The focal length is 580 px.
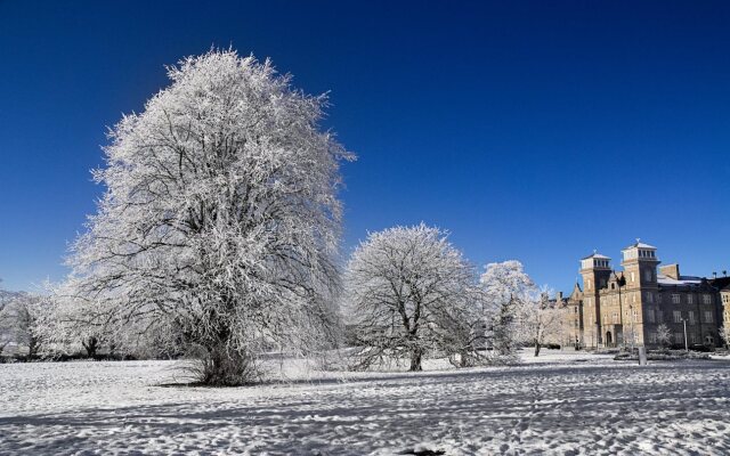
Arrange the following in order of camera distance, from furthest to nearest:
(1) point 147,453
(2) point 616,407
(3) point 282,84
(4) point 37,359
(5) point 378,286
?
(4) point 37,359, (5) point 378,286, (3) point 282,84, (2) point 616,407, (1) point 147,453

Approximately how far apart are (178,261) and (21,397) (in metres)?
5.81

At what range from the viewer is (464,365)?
35344 mm

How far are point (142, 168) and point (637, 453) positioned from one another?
1716 cm

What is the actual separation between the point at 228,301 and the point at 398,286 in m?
18.3

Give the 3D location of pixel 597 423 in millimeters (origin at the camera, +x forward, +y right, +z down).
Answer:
(10047, 4020, 3388)

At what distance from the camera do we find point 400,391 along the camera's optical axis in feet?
53.9

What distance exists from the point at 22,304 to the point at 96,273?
226ft

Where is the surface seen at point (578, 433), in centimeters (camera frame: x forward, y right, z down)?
(919, 339, 326)

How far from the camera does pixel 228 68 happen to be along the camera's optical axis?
20984mm

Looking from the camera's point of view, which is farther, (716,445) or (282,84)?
(282,84)

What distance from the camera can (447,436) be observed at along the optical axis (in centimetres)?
917

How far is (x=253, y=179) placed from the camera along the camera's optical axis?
63.4 feet

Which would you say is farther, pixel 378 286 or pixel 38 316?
pixel 378 286

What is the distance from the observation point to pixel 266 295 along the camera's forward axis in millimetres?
18156

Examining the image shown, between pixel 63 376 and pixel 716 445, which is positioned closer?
pixel 716 445

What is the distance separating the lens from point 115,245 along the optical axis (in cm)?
1903

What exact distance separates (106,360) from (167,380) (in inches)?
1711

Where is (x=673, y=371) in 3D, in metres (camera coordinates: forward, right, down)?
(25.50, 13.56, 6.29)

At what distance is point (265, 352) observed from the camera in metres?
19.0

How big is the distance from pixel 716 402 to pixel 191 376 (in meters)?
16.1

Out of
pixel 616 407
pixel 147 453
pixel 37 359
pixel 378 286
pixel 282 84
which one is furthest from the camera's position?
pixel 37 359

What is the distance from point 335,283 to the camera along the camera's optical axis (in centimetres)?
2130
